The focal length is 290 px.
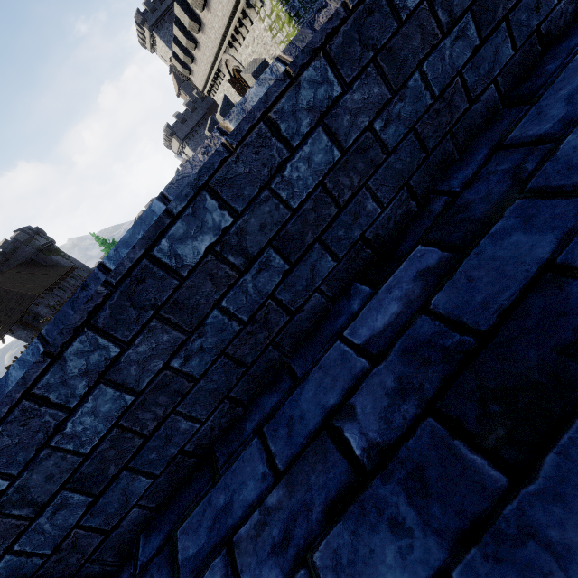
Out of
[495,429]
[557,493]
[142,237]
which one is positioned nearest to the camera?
[557,493]

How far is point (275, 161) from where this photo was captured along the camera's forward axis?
127 centimetres

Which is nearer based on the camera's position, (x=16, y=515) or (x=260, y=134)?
(x=260, y=134)

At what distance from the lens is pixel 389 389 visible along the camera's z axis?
1116mm

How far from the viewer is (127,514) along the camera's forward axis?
60.4 inches

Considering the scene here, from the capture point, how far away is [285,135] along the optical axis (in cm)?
126

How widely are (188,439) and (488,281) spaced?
1.59 metres

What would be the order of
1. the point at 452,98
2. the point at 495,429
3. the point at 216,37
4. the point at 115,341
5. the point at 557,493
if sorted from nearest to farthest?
the point at 557,493, the point at 495,429, the point at 115,341, the point at 452,98, the point at 216,37

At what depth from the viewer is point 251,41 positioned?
60.7 ft

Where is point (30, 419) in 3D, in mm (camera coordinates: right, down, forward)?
(-1086, 548, 1213)

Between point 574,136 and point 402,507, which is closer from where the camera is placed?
point 402,507

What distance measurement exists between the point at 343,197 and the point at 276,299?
0.61m

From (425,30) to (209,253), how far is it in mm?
1444

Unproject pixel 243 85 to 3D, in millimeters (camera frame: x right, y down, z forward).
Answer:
(-3827, -17089, 24250)

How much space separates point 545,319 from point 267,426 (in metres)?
1.21

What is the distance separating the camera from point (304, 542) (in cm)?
101

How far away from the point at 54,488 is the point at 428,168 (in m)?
2.46

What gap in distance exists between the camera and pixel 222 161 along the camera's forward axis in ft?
3.91

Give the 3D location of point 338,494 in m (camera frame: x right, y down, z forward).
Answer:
(0.18, 0.74, 1.03)

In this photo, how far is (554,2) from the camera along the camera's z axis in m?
1.57

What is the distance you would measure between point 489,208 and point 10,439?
231 cm

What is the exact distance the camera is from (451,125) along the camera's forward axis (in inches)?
61.4

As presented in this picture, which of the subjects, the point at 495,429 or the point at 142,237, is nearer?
the point at 495,429
